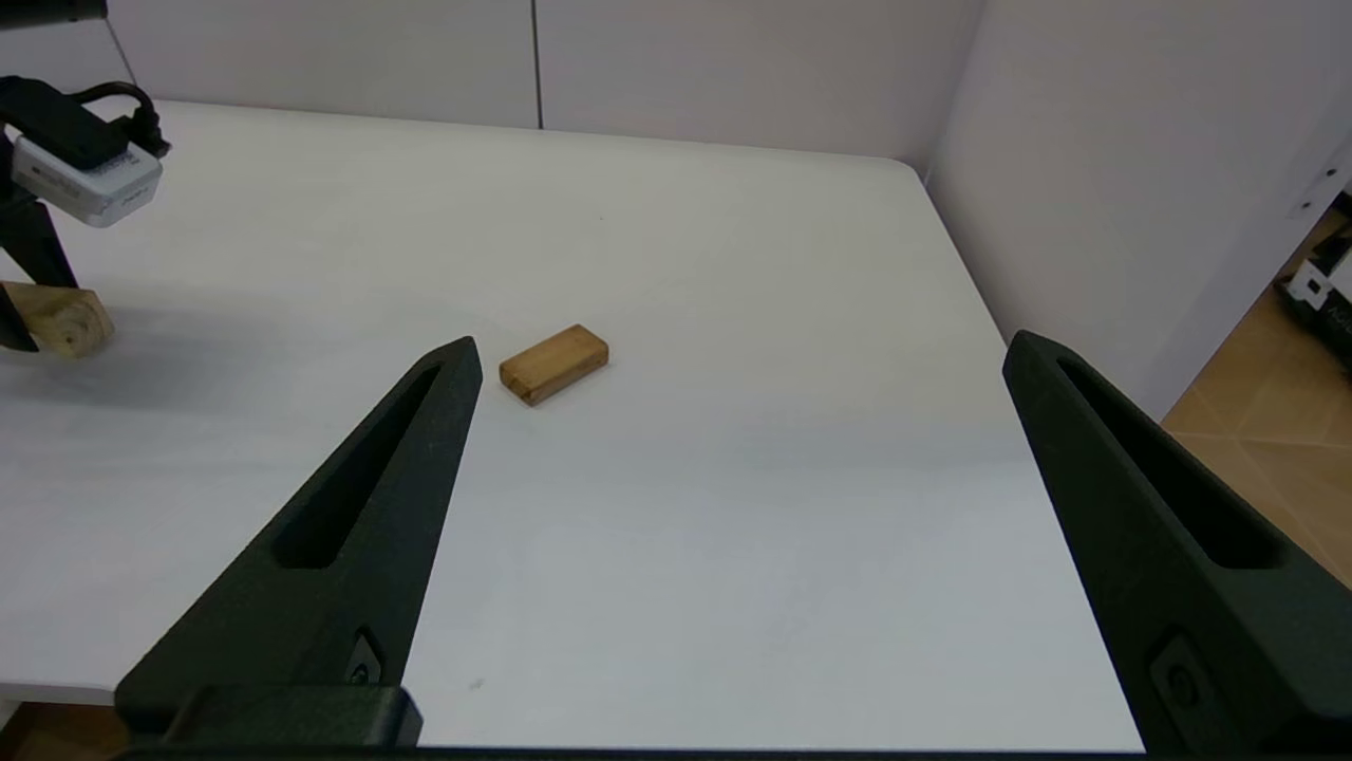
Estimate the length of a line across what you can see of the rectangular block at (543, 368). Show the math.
Actual span ≈ 6.3 cm
Edge pixels: (508, 388), (599, 337)
Span in pixels = √((599 − 508)² + (388 − 337)²) = 104 px
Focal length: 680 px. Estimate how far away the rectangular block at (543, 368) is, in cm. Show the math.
Distance = focal length × actual span / span in pixels = 680 × 6.3 / 104 = 41.2 cm
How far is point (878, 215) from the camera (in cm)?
60.7
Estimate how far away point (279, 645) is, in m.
0.066
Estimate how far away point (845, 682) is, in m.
0.273
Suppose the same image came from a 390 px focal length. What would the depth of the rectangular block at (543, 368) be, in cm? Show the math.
Distance = focal length × actual span / span in pixels = 390 × 6.3 / 104 = 23.6 cm
